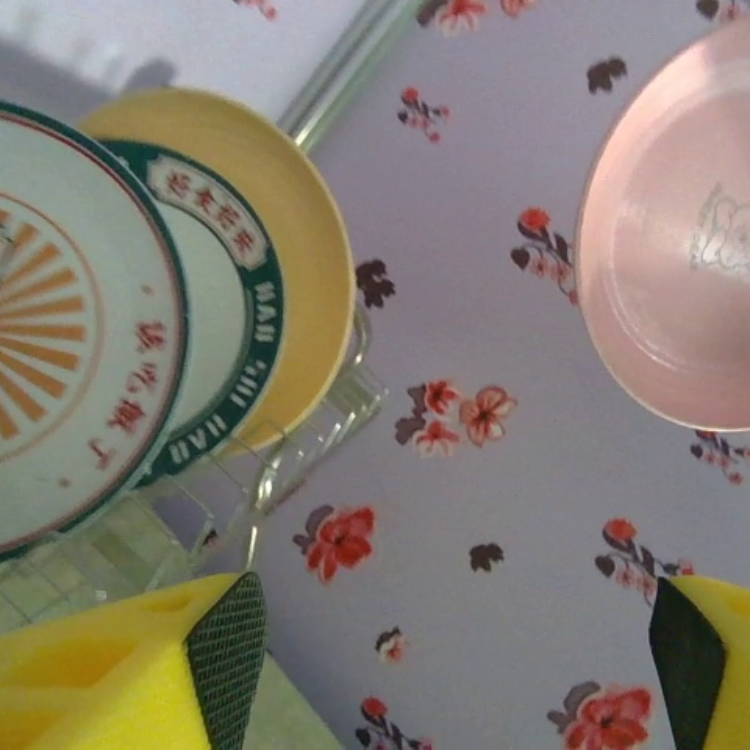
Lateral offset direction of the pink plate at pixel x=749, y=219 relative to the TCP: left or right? right
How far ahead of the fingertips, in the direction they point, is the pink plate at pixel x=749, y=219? approximately 250 millimeters
